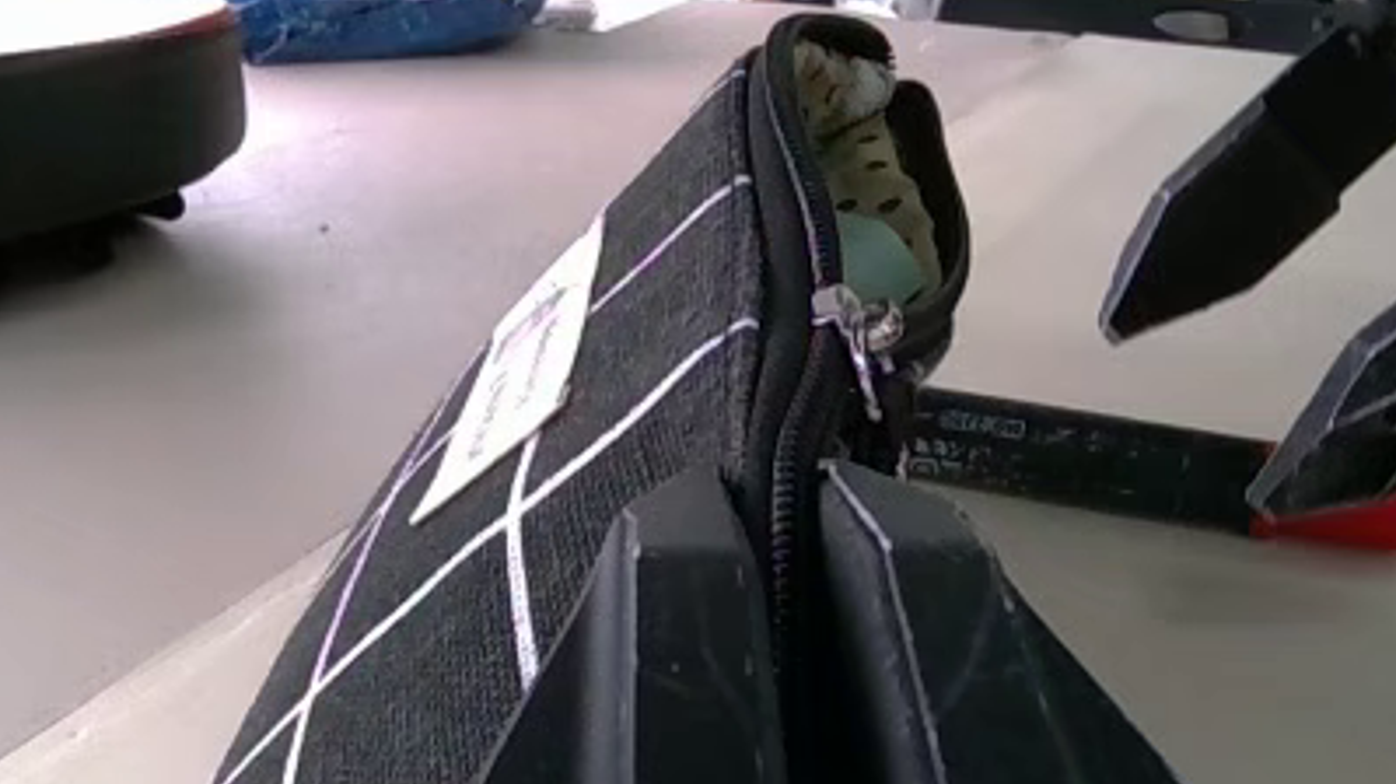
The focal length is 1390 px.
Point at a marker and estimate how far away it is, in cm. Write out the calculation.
Location: (1016, 449)
Edge pixels: (1169, 520), (1185, 427)
Span in the image = sqrt((1185 - 1169)^2 + (520 - 427)^2) = 94 px
Physical span ≈ 1.9 cm
Distance = focal length * physical span / span in the image = 1390 * 1.9 / 94 = 28.1 cm
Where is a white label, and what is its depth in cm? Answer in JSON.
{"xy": [516, 397], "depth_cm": 15.9}
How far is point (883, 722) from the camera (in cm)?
7.0
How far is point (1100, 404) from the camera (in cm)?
32.4
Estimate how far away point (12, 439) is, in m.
0.312
